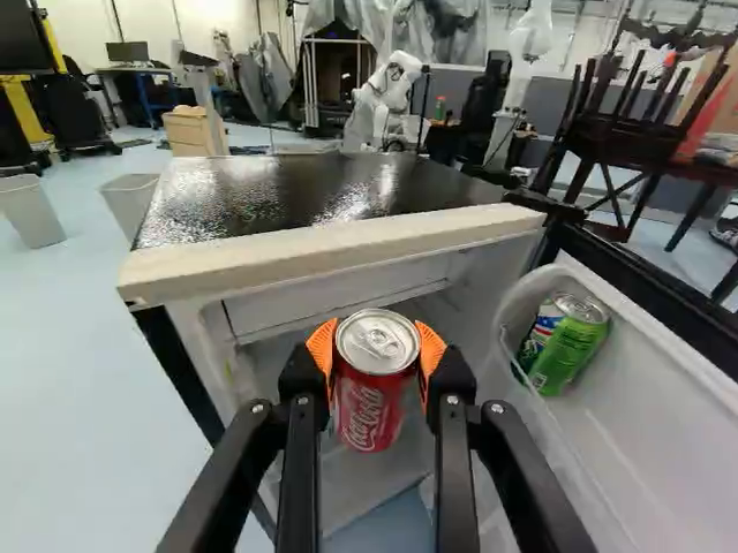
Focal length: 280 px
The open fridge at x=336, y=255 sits 23.9cm from the camera.
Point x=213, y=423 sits 29.6cm from the camera.
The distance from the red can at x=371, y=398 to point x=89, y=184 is 383.8cm.
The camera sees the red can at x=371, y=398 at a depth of 16.9cm.
